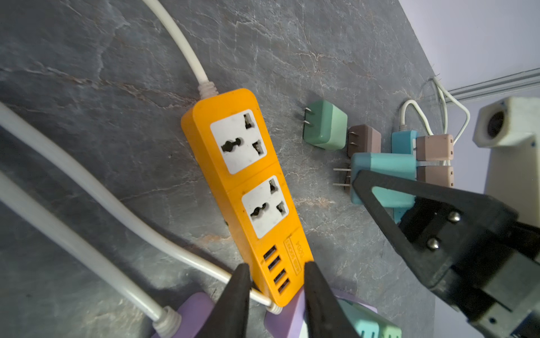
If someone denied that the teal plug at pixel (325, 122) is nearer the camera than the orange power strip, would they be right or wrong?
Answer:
right
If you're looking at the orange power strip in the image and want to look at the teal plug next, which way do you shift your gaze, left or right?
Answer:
right
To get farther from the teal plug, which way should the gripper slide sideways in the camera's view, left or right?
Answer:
left
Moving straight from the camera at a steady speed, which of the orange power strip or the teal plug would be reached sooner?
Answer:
the orange power strip
